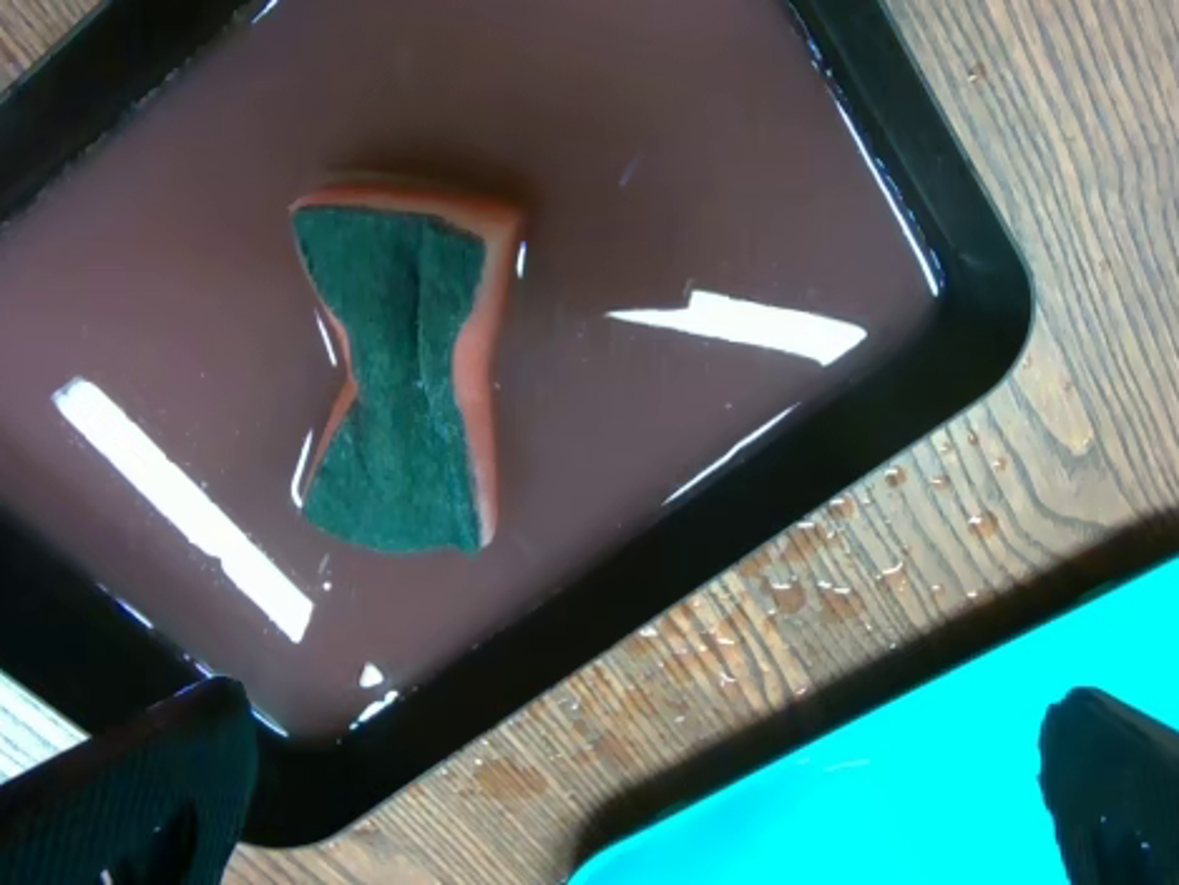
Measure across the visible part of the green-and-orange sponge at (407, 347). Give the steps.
Actual span ≈ 9.6 cm
Endpoints: (407, 184), (407, 551)
Apparent span = 551 - 184 = 367 px
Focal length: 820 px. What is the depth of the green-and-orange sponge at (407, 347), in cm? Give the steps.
Depth = focal length × actual span / apparent span = 820 × 9.6 / 367 = 21.4 cm
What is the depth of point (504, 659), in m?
0.25
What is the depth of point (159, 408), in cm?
22.6
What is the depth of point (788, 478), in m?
0.23
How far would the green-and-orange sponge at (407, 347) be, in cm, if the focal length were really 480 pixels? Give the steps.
Depth = focal length × actual span / apparent span = 480 × 9.6 / 367 = 12.6 cm
